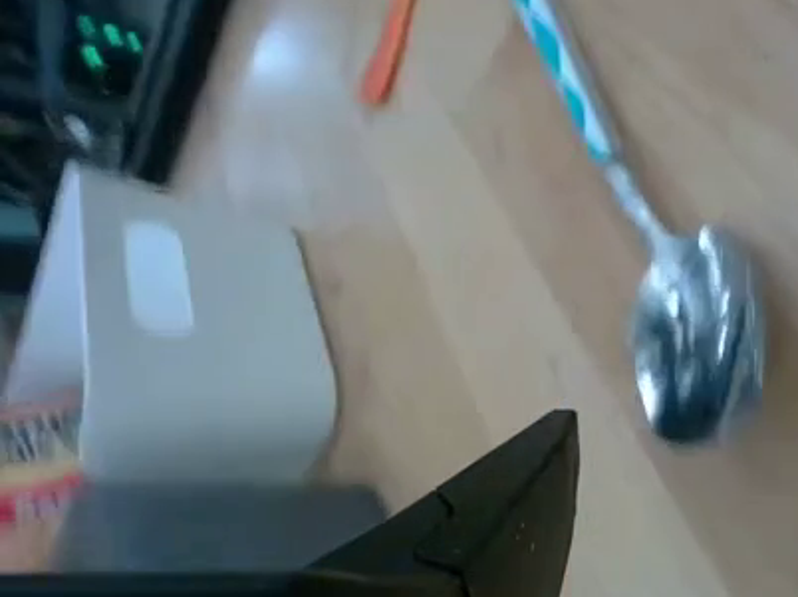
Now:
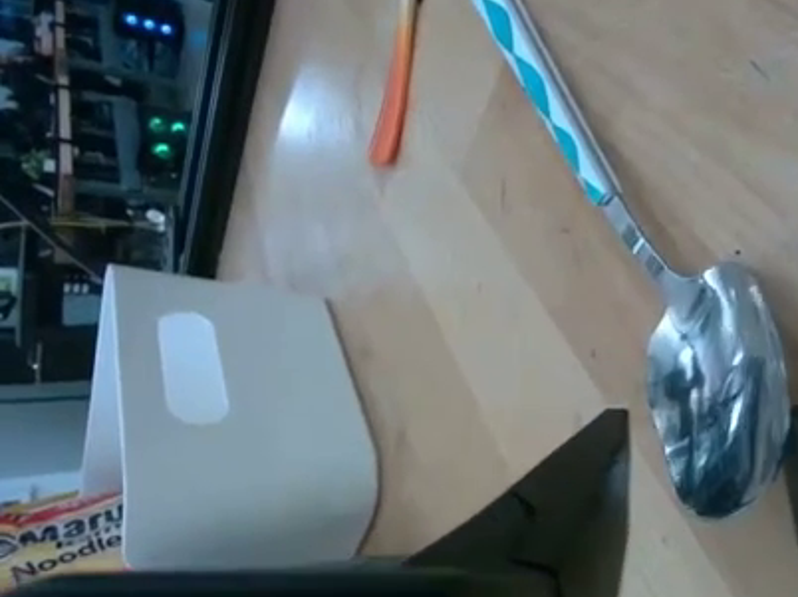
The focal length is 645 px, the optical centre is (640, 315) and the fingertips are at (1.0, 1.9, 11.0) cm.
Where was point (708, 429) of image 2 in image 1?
[690, 367]
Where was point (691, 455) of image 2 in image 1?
[672, 385]
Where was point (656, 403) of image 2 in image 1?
[643, 345]
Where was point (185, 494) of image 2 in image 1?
[148, 403]
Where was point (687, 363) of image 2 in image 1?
[673, 310]
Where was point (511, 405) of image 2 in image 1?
[483, 348]
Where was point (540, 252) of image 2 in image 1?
[532, 203]
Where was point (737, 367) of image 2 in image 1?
[723, 316]
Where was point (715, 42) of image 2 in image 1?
[725, 29]
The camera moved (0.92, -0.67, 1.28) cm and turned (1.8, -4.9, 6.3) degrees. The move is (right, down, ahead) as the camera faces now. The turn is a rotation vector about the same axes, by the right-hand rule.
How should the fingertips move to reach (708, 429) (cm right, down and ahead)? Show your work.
In image 1: (690, 367)
Lens distortion: small
Without the rotation = (690, 367) rotated by (-1.8, 4.9, -6.3) degrees = (753, 379)
Shift in y = 379 − 429 = -50 px
Pixels from centre = 379 − 315 = 64 px
Depth = (focal length × move down − pixels from centre × move ahead) / shift = (645 × (-0.67) − 64 × 1.28) / (-50) = (-432.15 − 81.92) / (-50) = -514.07 / (-50) = 10.3 cm
Right of the camera = (x − centre x) × depth / focal length = (708 − 640) × 10.3 / 645 = 1.1 cm
Down from the camera = (y − centre y) × depth / focal length = (429 − 315) × 10.3 / 645 = 1.8 cm
From the fingertips = (right, down, depth) − fingertips = (1.1, 1.8, 10.3) − (1.0, 1.9, 11.0) = (0.1, -0.1, -0.7) cm
Would closing now pinch that exact spot? yes
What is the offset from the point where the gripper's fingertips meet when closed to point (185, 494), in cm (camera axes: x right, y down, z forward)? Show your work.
In image 1: (148, 403)
Lens distortion: small
Without the rotation = (148, 403) rotated by (-1.8, 4.9, -6.3) degrees = (240, 466)
Shift in x = 240 − 185 = 55 px
Pixels from centre = 240 − 640 = -400 px
Depth = (focal length × move right − pixels from centre × move ahead) / shift = (645 × 0.92 − (-400) × 1.28) / 55 = (593.4 − (-512)) / 55 = 1105.4 / 55 = 20.1 cm
Right of the camera ≈ -14.4 cm
Down from the camera ≈ 5.6 cm
From the fingertips = (right, down, depth) − fingertips = (-14.4, 5.6, 20.1) − (1.0, 1.9, 11.0) = (-15.4, 3.7, 9.1) cm
Would closing now pinch that exact spot? no
